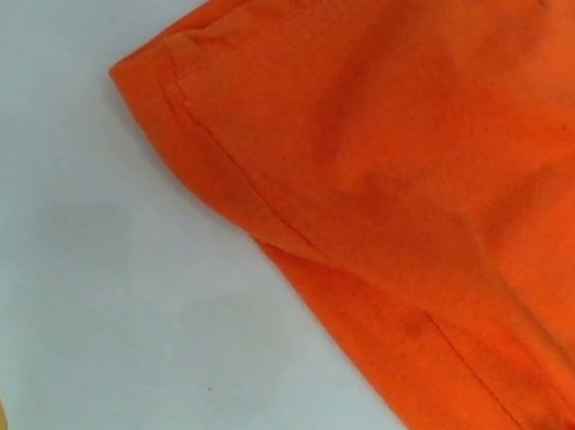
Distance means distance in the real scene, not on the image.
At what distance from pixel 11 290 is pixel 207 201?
51 millimetres

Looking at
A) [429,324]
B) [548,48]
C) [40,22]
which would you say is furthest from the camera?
[548,48]

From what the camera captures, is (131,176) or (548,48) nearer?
(131,176)

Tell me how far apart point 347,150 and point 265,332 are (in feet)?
0.182

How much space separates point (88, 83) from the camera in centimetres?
15.3

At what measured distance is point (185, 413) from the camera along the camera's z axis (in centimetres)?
15.8

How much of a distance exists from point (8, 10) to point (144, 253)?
0.069 m

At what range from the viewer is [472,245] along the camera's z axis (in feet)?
0.597

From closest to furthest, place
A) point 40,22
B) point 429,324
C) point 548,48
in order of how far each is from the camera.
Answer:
point 40,22
point 429,324
point 548,48

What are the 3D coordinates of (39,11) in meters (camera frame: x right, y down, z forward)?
(-0.062, -0.051, 0.150)

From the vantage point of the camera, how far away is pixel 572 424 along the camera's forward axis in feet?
0.621

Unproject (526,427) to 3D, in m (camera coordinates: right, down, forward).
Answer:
(0.072, 0.064, 0.185)

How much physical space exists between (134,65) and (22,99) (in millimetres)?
29

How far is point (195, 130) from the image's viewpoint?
154mm

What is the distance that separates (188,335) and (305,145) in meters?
0.060

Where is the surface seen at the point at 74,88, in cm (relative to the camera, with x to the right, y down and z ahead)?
(-5.4, -3.2, 15.2)

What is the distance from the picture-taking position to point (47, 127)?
0.149m

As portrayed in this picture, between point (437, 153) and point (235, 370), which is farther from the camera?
point (437, 153)

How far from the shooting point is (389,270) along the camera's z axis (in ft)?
0.559

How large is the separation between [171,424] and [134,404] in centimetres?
1.1

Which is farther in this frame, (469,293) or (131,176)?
(469,293)

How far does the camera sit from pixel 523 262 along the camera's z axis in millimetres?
190

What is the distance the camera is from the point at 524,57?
19.8 centimetres
